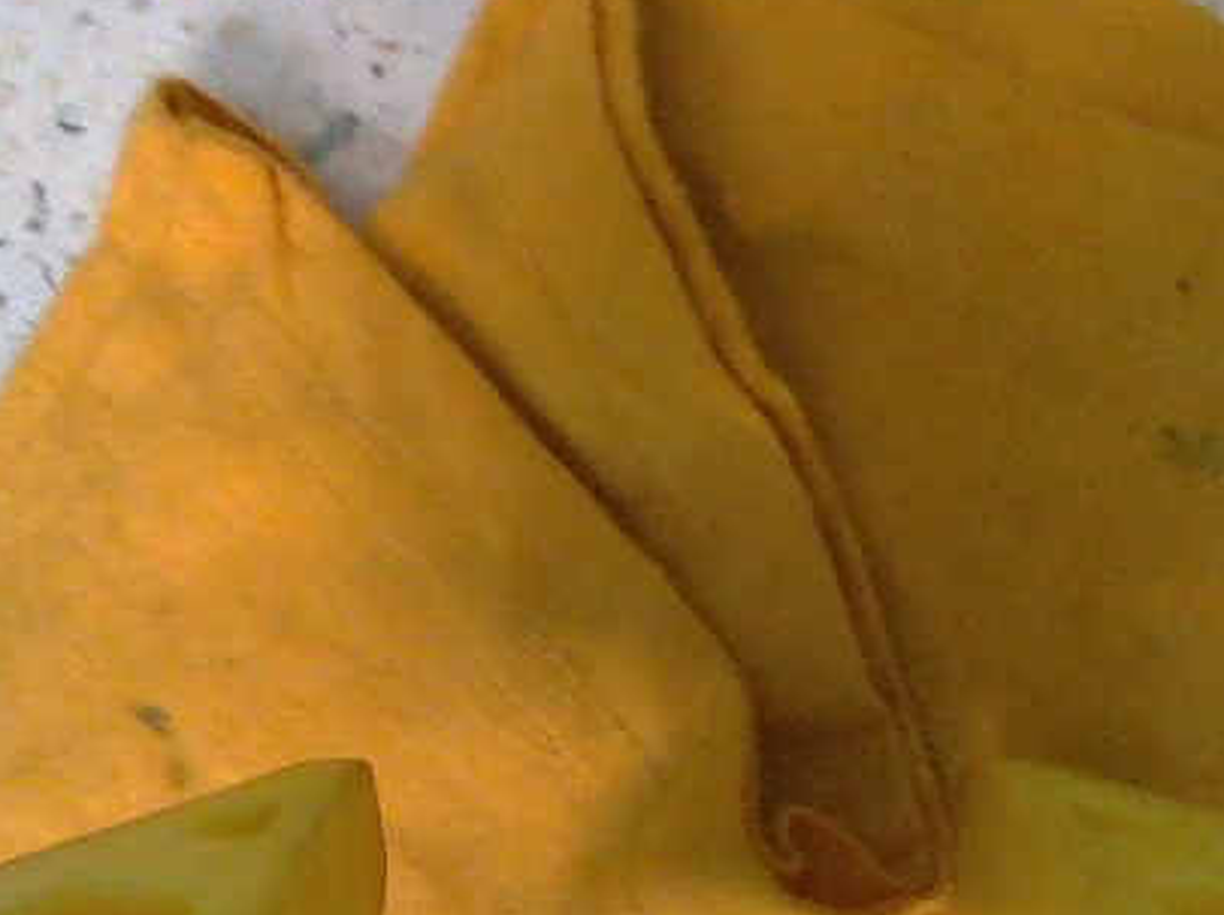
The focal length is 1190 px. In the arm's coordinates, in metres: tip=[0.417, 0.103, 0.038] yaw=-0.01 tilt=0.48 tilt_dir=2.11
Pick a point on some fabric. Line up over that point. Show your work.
Fabric: pixel (1038, 400)
Spot straight below the gripper: (692, 776)
Error right in the picture ≈ 0.028 m
Error up in the picture ≈ 0.032 m
Picture right, in the arm's axes = (cos(yaw), sin(yaw)) = (cos(-0.01), sin(-0.01)) = (1.000, -0.010)
Picture up, in the arm's axes = (-sin(yaw), cos(yaw)) = (0.010, 1.000)
Move = error right × picture right + error up × picture up = 0.028 × (1.000, -0.010) + 0.032 × (0.010, 1.000) = (0.028, 0.032) m
New position = tip + move = (0.417, 0.103) + (0.028, 0.032) = (0.445, 0.135) m
Distance to move = √(0.028² + 0.032²) = 0.043 m
Lined up before moving (within 0.02 m)? 0.043 ≥ 0.02, so no
